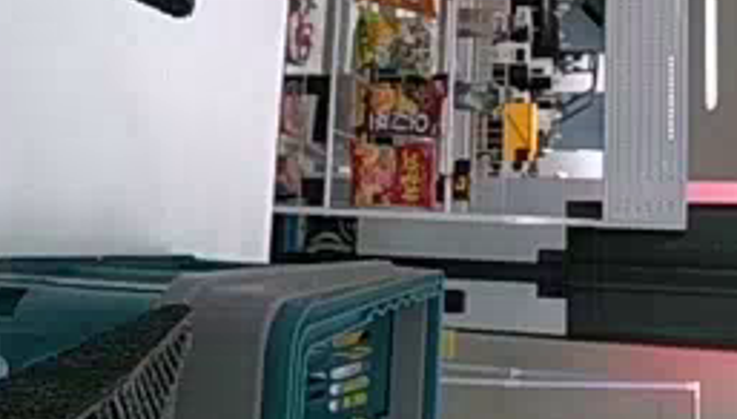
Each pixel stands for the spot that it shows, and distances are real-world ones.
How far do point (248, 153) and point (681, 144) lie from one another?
1130mm

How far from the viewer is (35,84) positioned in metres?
0.410

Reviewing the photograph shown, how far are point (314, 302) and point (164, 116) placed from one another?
0.351m

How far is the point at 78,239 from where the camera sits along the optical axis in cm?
45.2

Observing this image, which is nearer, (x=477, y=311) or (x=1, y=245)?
(x=1, y=245)

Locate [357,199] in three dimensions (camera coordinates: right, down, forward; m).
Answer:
(-0.024, -0.027, 1.537)

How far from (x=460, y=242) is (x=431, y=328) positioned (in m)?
1.798

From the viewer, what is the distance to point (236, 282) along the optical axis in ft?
0.852

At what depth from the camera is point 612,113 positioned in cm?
145.4

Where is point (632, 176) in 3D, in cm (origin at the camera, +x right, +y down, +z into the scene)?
(63.6, -7.8, 143.6)

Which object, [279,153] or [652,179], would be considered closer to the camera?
[652,179]

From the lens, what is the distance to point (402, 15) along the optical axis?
5.166ft

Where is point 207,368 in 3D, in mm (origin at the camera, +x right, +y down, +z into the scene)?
(-56, 56, 232)

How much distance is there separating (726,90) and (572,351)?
13.189ft

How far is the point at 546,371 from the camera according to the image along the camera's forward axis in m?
2.134

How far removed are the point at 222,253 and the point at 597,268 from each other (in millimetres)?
1011

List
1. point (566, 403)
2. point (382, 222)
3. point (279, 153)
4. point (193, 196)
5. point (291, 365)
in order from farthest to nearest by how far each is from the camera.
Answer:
point (382, 222) > point (566, 403) > point (279, 153) > point (193, 196) > point (291, 365)

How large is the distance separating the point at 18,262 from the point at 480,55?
1.213 meters

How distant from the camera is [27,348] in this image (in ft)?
0.861

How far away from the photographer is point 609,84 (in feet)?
4.781

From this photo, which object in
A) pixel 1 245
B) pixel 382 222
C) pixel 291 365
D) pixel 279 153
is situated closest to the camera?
pixel 291 365

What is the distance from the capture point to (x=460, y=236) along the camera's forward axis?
2.292 meters

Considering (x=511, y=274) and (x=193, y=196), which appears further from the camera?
(x=511, y=274)
